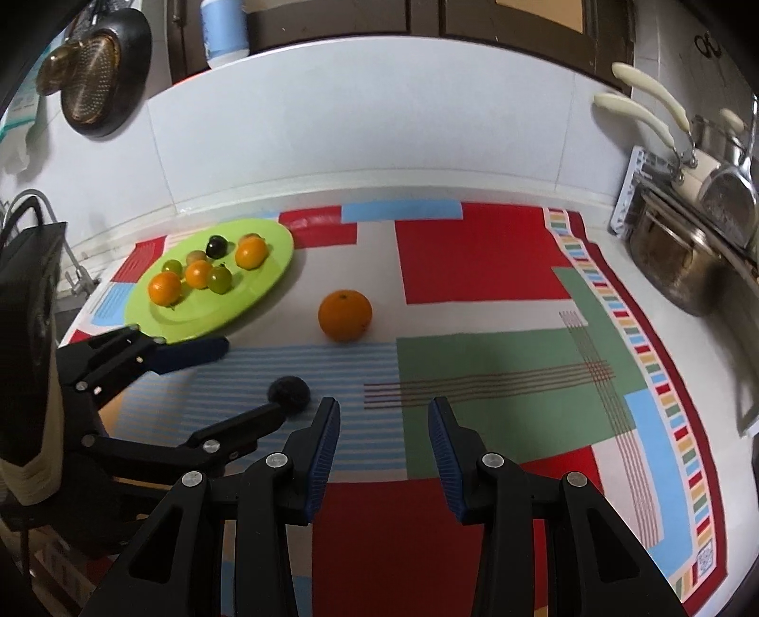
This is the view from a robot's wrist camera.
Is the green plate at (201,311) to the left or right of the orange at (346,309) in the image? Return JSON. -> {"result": "left"}
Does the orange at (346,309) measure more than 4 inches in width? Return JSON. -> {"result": false}
